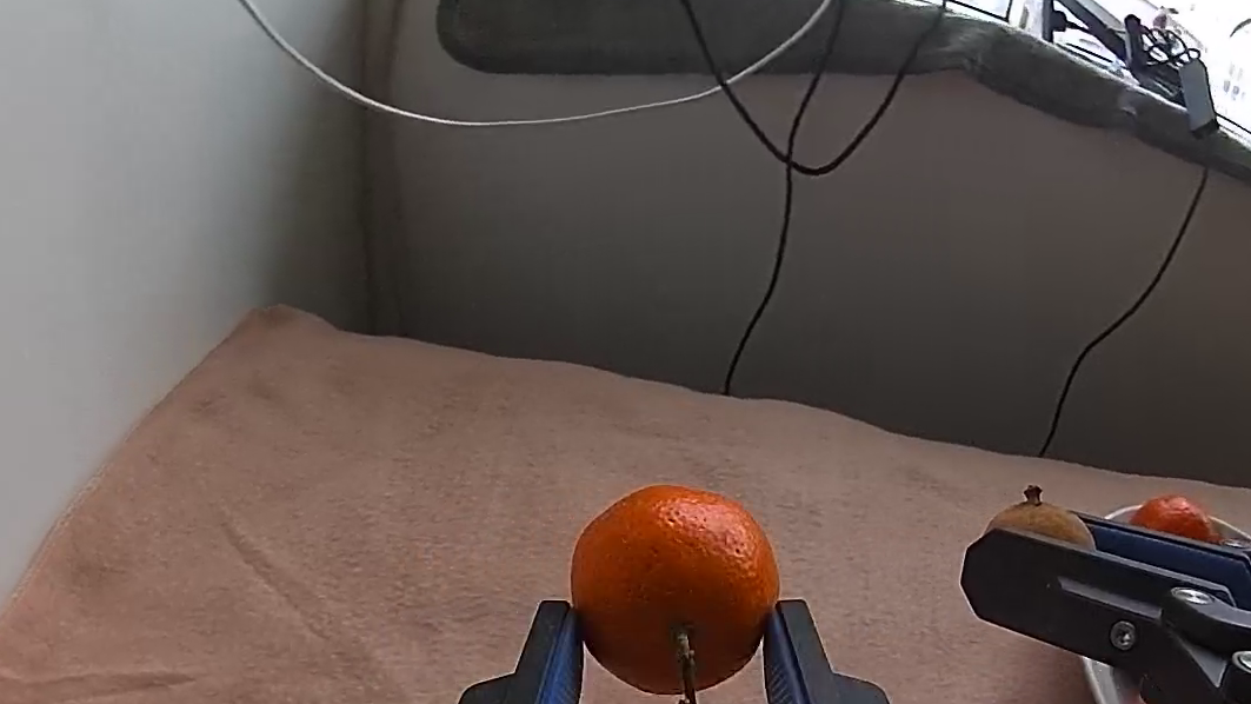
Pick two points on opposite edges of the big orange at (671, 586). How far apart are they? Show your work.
True size: about 3.6 cm
Edges: (618, 676), (724, 497)
Size in the image = sqrt((724 - 618)^2 + (676 - 497)^2) = 208 px
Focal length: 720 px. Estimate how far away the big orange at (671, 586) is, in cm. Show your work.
Distance from the camera = focal length * true size / size in the image = 720 * 3.6 / 208 = 12.5 cm
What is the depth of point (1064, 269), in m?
0.42
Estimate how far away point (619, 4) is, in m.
0.36
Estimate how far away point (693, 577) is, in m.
0.11
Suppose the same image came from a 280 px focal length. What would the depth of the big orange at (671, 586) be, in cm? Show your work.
Distance from the camera = focal length * true size / size in the image = 280 * 3.6 / 208 = 4.8 cm
